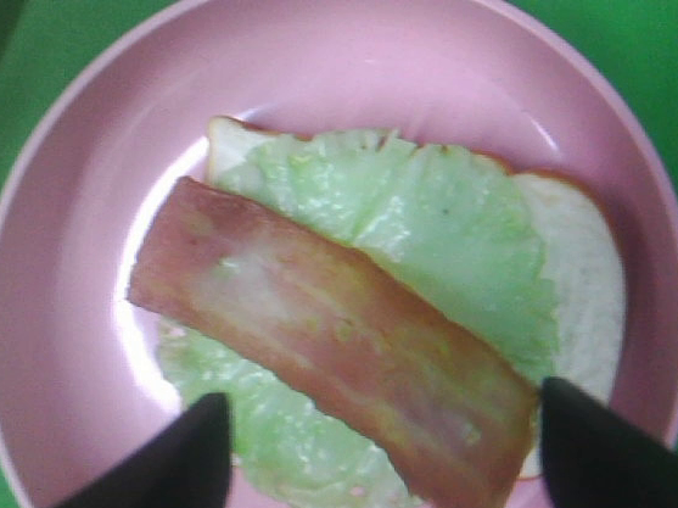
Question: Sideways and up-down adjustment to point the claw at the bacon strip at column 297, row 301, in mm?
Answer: 22 millimetres to the left and 0 millimetres up should do it.

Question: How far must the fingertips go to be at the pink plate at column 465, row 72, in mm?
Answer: About 116 millimetres straight-line.

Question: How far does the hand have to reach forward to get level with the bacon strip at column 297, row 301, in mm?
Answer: 62 millimetres forward.

